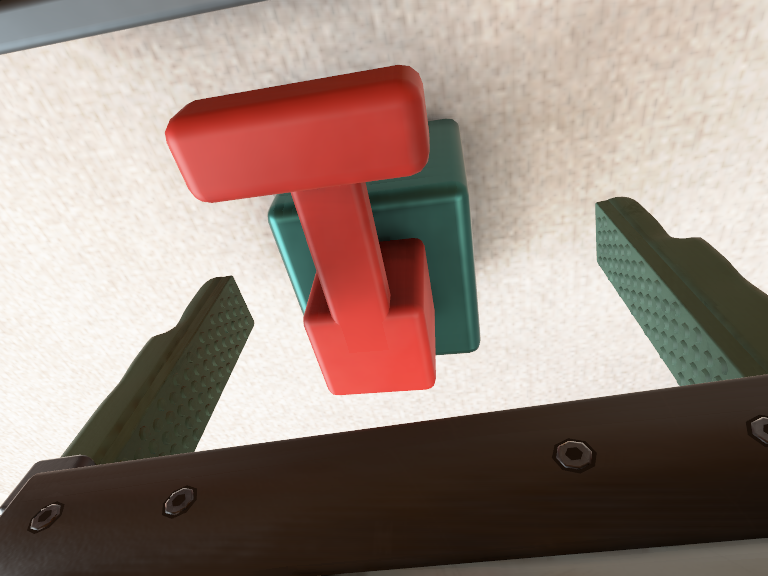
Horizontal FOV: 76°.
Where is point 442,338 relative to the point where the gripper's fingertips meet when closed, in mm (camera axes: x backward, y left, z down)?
(-72, -19, 29)

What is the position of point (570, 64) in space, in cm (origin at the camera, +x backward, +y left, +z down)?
(-21.2, -8.1, -9.7)

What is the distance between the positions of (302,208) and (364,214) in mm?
17

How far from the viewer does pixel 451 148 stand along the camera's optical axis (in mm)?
203

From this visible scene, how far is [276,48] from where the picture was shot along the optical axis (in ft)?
0.708

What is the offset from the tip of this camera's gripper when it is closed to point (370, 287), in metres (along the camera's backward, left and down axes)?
(0.000, 0.012, 0.006)

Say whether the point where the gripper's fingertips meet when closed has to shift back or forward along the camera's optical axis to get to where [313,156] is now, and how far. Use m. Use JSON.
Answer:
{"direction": "back", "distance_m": 0.043}

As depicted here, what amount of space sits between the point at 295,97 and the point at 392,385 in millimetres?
110

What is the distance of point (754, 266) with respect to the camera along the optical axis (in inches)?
10.67

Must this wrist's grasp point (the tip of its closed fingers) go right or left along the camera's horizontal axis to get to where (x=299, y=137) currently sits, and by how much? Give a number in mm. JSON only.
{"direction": "left", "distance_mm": 26}

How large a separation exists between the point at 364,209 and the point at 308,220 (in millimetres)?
16

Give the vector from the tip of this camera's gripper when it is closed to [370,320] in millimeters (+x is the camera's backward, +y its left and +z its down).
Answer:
(-8, 12, 17)

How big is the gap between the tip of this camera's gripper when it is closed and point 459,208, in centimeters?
4.2

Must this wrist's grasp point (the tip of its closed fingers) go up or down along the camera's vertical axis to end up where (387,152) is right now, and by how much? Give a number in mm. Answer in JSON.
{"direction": "up", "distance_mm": 24}

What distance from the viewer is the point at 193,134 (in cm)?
10.9

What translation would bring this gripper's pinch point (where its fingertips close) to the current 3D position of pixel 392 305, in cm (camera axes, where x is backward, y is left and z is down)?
(-0.8, 0.5, 1.2)

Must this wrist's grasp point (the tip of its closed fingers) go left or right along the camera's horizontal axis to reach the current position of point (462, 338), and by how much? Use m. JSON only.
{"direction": "right", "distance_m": 0.028}

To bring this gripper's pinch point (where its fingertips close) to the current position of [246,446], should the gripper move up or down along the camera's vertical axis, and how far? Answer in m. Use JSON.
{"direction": "down", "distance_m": 0.029}

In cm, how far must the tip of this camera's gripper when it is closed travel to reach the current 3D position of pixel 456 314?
6.9

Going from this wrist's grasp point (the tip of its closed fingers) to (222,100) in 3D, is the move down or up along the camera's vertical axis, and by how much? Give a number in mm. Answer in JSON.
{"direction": "up", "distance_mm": 37}
